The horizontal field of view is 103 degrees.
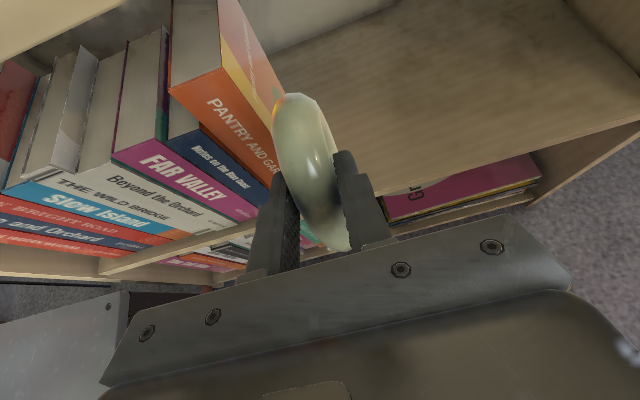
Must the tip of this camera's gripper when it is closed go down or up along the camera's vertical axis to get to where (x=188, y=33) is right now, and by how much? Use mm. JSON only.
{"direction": "up", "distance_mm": 101}

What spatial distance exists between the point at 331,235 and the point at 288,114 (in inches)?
2.70

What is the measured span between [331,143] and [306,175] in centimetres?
8.1

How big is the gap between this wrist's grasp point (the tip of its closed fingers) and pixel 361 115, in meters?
0.25

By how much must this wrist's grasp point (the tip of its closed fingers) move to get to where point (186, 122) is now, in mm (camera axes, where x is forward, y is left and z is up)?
(43, 100, 44)

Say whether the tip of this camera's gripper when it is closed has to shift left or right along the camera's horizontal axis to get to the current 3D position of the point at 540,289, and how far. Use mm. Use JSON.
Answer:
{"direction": "right", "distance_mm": 46}

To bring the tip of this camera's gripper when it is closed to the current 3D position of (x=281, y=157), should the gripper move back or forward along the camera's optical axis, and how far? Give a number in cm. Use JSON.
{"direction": "back", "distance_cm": 3.3}

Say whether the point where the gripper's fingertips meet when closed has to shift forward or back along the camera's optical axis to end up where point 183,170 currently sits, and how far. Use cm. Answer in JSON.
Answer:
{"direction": "forward", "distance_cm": 7.2}

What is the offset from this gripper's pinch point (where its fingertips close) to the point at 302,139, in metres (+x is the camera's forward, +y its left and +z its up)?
(-0.037, 0.005, 0.012)

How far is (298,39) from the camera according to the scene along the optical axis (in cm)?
45.3

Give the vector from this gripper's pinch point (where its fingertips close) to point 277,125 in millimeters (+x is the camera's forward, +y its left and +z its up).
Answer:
(-34, 17, 20)

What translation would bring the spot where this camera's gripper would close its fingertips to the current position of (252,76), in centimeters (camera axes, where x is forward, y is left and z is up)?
(5.9, 5.3, 8.7)

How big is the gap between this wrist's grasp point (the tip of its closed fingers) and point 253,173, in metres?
0.13

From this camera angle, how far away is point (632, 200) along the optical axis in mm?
528

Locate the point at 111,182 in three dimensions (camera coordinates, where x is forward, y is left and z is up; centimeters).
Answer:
(21.5, 17.5, 1.5)

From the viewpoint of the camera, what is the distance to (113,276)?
1.353 feet

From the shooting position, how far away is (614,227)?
520 millimetres

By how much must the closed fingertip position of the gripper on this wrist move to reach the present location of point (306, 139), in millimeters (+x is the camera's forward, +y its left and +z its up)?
(-37, 3, 12)

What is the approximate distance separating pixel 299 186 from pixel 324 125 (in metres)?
0.06

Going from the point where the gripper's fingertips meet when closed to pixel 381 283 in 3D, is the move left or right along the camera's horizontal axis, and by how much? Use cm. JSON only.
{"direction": "right", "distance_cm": 1.7}
